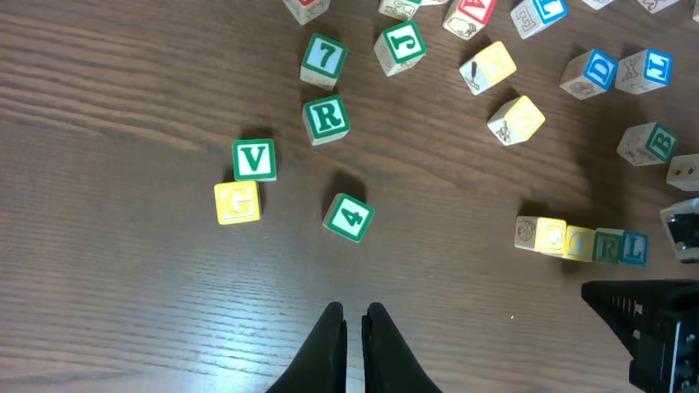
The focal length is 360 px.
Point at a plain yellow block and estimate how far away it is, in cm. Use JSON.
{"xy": [236, 194], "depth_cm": 26.4}
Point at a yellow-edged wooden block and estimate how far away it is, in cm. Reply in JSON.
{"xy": [579, 246], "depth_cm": 31.8}
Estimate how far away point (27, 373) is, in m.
0.263
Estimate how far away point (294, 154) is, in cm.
30.3
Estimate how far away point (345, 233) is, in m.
0.279
